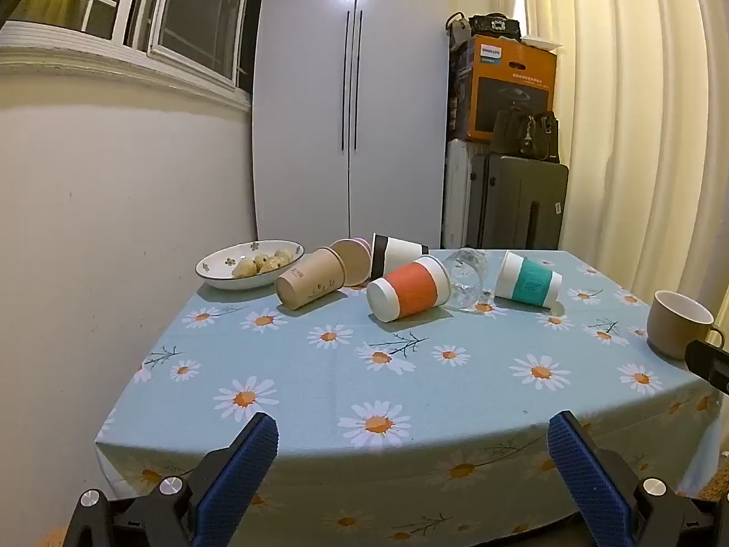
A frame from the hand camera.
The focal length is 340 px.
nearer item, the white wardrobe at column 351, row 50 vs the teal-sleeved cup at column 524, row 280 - The teal-sleeved cup
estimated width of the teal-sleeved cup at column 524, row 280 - 63 mm
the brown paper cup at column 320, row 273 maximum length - 103 mm
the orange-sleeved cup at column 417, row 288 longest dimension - 109 mm
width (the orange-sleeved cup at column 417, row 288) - 60 mm
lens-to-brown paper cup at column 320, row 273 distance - 451 mm
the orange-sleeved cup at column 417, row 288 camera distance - 419 mm
